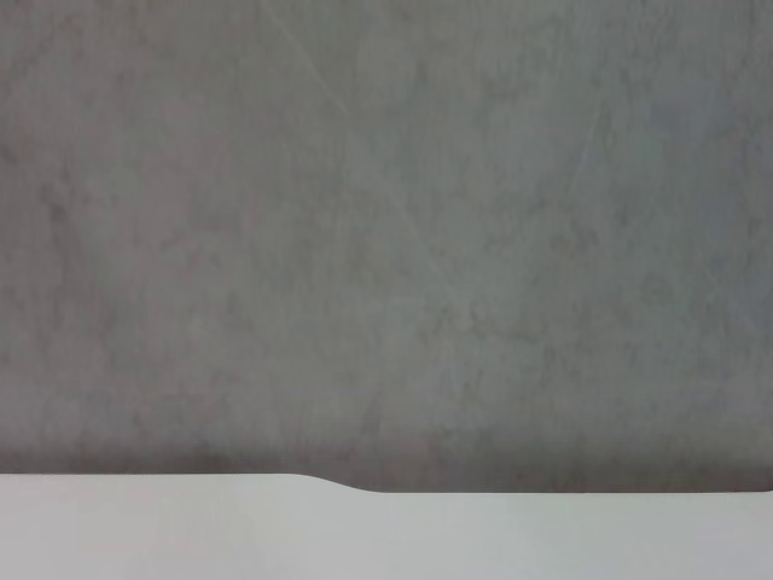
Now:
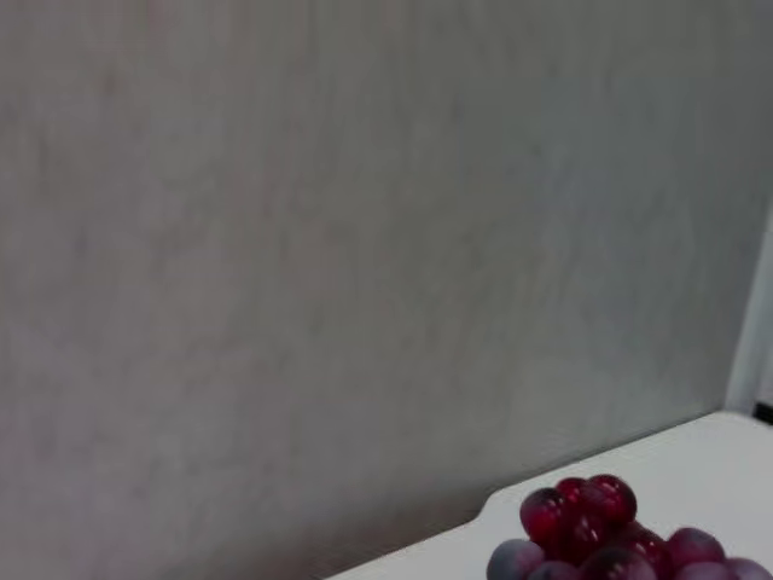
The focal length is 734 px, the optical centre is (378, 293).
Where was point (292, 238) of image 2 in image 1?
[619, 111]
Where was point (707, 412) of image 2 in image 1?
out of view
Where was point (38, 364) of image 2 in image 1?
[365, 180]
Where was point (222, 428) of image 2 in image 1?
[511, 301]
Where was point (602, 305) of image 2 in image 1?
out of view
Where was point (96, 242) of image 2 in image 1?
[438, 71]
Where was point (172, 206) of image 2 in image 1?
[511, 49]
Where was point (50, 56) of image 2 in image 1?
out of view
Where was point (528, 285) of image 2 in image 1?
out of view
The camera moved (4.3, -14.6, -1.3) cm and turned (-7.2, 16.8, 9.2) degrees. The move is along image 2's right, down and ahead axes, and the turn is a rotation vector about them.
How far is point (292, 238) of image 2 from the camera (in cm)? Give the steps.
In image 1: (619, 111)
Lens distortion: small
With the camera's turn undone = (619, 111) rotated by (7.2, -16.8, -9.2) degrees = (362, 1)
Parallax in y = 1 - 238 = -237 px
Pixels from centre = 1 - 293 = -292 px
Depth = (focal length * move down - pixels from centre * move ahead) / parallax = (734 * (-14.6) - (-292) * (-1.3)) / (-237) = (-10716.4 - 379.6) / (-237) = -11096 / (-237) = 46.8 cm
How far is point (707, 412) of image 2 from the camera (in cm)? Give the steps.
In image 1: out of view, so can't triangulate
Estimated depth: about 81.2 cm
